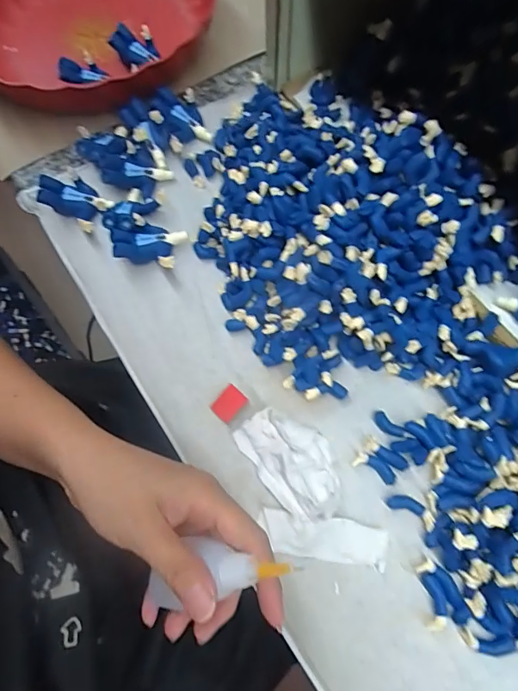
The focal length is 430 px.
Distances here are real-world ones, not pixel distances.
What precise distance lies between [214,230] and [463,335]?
0.197 metres

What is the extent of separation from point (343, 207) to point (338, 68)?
17.1cm

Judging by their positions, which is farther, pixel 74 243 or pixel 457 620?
pixel 74 243

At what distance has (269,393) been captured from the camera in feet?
1.006

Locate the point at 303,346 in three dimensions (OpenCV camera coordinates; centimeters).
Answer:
(3.2, 0.1, 30.4)

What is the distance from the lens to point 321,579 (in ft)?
0.870

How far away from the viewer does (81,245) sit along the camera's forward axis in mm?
352

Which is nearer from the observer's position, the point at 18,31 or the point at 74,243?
the point at 74,243

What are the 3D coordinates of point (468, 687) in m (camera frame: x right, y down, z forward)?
(0.118, 0.193, 0.243)

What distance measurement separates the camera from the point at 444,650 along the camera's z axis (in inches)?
9.79

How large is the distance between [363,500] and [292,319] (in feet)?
0.423

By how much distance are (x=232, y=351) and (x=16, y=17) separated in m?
0.397

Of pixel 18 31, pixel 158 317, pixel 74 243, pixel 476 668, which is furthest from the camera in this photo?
pixel 18 31

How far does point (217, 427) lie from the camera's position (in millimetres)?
297

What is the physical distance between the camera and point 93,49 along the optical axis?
1.370ft

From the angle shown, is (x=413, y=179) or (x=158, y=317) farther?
(x=158, y=317)

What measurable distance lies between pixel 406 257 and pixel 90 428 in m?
0.224

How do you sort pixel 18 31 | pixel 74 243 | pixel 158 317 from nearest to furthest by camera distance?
1. pixel 158 317
2. pixel 74 243
3. pixel 18 31

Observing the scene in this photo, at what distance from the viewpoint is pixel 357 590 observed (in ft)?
0.859

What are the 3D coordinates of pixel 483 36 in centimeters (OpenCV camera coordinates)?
(16.2, -22.3, 31.0)

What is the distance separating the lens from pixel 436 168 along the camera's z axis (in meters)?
0.284

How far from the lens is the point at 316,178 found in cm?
30.3

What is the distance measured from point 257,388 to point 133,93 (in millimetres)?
270
